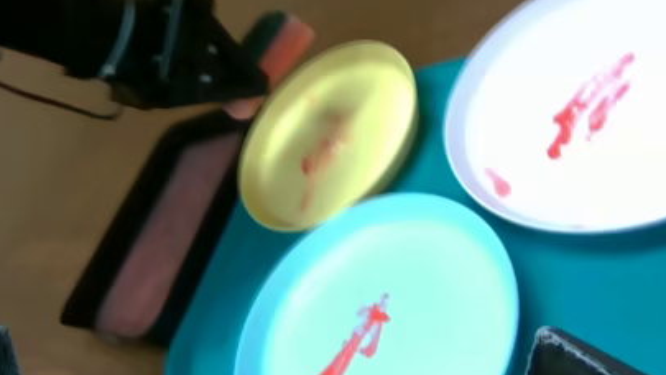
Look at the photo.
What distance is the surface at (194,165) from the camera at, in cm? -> 62.7
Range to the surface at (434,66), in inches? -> 17.4
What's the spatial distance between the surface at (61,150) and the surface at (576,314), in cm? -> 88.2
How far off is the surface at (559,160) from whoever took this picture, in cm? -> 32.7
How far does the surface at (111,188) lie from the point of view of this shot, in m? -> 0.768
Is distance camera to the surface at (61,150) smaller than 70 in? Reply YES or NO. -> YES.
